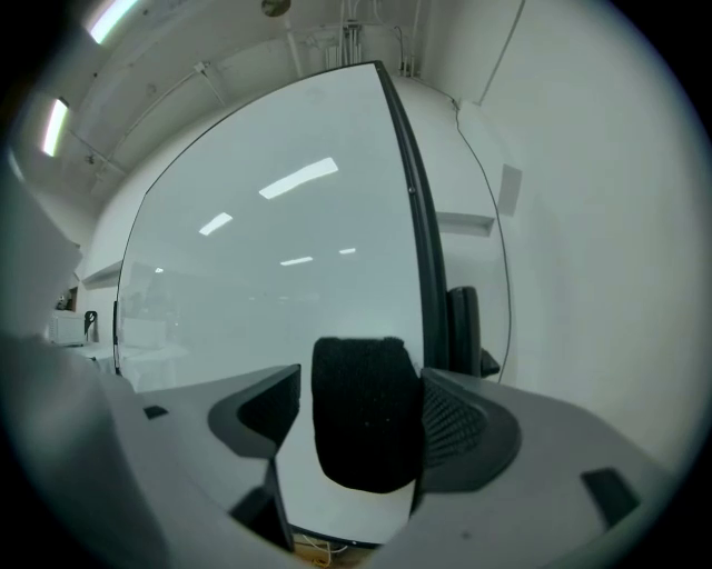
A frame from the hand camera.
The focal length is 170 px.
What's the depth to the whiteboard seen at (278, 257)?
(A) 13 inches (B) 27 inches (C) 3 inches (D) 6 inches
D
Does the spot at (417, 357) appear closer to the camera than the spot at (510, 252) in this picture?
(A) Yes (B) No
A
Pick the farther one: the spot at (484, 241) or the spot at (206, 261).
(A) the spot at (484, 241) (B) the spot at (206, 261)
A
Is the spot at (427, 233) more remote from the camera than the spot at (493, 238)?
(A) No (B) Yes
A
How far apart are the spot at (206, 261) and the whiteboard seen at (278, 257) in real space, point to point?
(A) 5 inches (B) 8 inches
A
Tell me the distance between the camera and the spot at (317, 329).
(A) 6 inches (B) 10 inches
A
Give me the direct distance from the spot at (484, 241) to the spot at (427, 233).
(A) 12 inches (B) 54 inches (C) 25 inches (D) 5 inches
C
